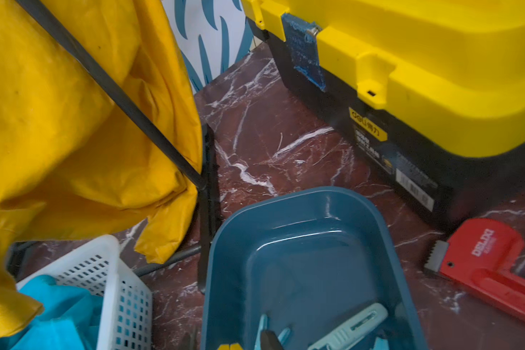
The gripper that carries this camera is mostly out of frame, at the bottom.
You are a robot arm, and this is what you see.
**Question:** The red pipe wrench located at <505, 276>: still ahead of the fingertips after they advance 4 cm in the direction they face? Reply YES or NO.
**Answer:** YES

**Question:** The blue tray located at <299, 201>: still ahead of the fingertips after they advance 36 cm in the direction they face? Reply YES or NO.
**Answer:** NO

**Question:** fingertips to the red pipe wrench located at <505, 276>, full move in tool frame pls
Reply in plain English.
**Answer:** It's 20.1 cm right, 3.4 cm down and 7.5 cm forward.

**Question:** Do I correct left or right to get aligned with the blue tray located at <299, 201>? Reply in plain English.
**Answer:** I'd say right.

